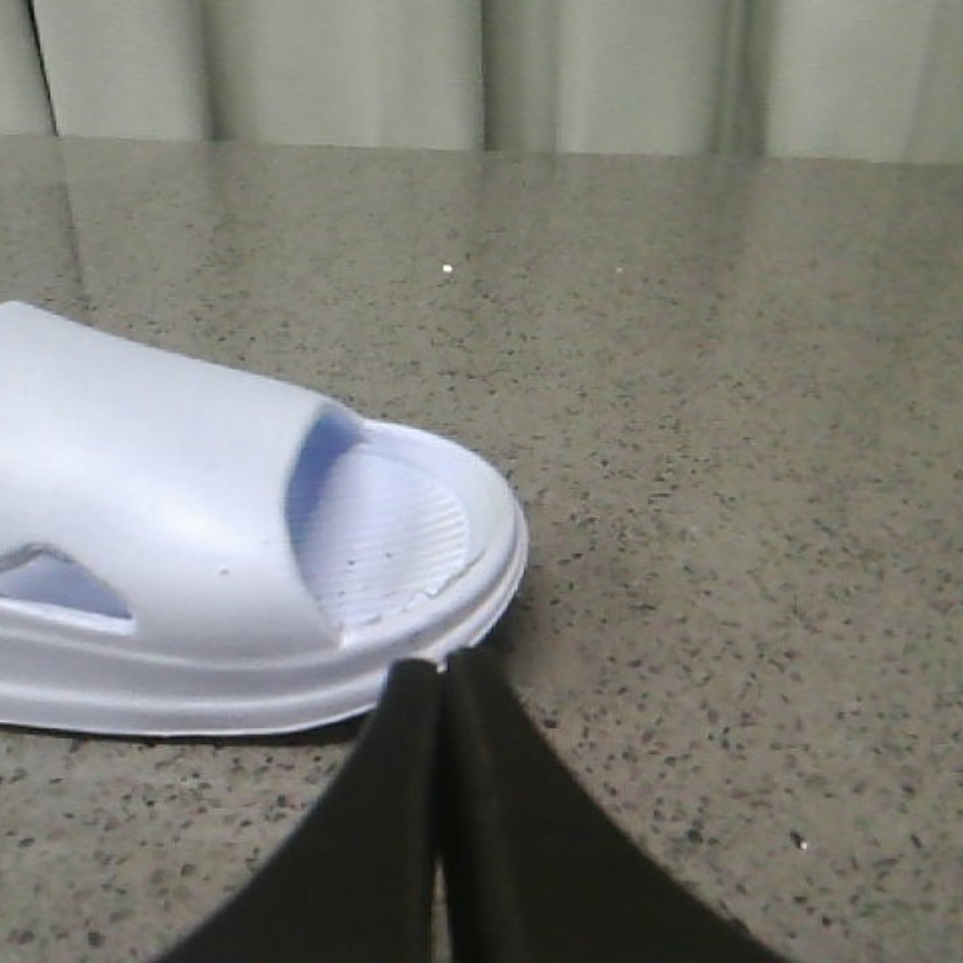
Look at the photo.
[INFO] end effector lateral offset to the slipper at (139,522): Left 5.5 centimetres
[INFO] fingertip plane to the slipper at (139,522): 6.6 centimetres
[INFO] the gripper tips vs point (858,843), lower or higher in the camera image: Higher
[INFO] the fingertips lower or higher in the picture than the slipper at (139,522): Lower
